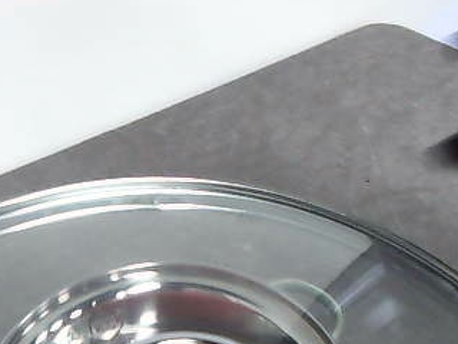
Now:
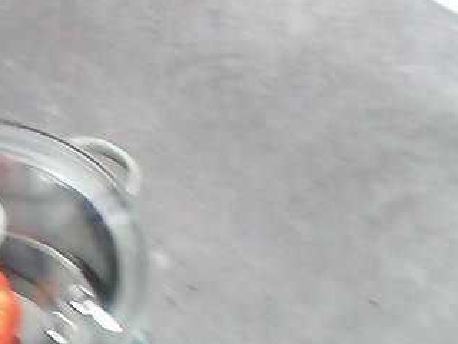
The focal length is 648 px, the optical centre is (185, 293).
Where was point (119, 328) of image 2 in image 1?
out of view
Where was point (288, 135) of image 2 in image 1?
out of view
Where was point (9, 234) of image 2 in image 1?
out of view
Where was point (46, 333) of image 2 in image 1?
out of view
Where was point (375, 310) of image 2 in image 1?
out of view
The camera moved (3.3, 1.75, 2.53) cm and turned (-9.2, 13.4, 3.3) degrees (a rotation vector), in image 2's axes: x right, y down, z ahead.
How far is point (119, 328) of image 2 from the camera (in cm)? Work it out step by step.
Match in image 1: out of view, so can't triangulate
Depth by eye ≈ 37.6 cm
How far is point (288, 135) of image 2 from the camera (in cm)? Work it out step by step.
Match in image 1: out of view, so can't triangulate
Depth by eye ≈ 70.0 cm
